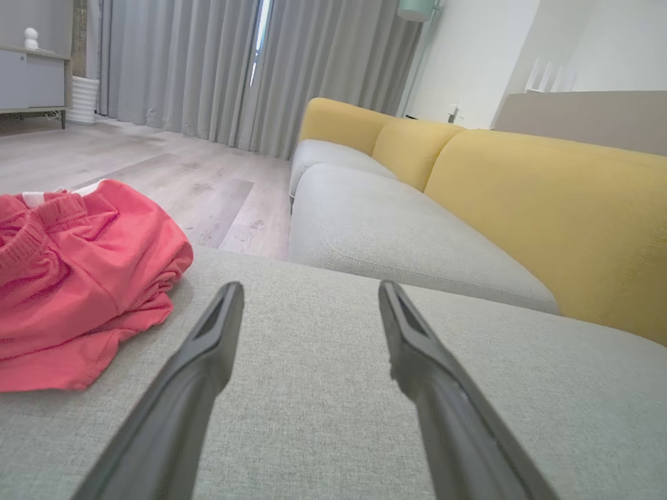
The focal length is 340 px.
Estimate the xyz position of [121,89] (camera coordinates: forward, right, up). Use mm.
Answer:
(3249, -2114, 1612)

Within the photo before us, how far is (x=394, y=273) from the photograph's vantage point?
65.7cm

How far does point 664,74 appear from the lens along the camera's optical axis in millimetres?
1311

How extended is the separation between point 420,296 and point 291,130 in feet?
11.310

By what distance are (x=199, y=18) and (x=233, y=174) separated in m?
1.852

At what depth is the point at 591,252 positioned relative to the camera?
76.8cm

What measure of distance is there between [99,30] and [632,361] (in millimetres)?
4294

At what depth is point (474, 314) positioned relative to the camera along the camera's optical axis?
442 millimetres

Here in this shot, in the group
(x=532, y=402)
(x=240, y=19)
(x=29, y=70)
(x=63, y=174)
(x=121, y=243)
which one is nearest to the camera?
(x=121, y=243)

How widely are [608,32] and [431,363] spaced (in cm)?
221.0

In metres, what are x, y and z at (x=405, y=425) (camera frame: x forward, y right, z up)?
(0.237, 0.051, -0.124)

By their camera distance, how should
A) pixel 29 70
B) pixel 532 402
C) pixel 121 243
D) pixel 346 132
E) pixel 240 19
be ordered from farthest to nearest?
pixel 240 19 > pixel 346 132 > pixel 29 70 > pixel 532 402 > pixel 121 243

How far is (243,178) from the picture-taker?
2.413 metres

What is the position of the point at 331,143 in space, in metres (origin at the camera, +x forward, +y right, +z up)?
(2.543, -0.017, 0.786)

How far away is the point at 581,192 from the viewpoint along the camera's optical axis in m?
0.843

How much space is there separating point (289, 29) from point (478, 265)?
11.117ft

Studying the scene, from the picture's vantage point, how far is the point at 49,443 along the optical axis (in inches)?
6.26

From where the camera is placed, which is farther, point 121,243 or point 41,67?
point 41,67

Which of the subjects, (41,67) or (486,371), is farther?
(41,67)

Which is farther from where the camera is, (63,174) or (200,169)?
(200,169)

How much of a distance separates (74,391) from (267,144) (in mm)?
3678

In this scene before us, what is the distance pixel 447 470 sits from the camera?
6.0cm

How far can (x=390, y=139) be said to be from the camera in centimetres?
242.1
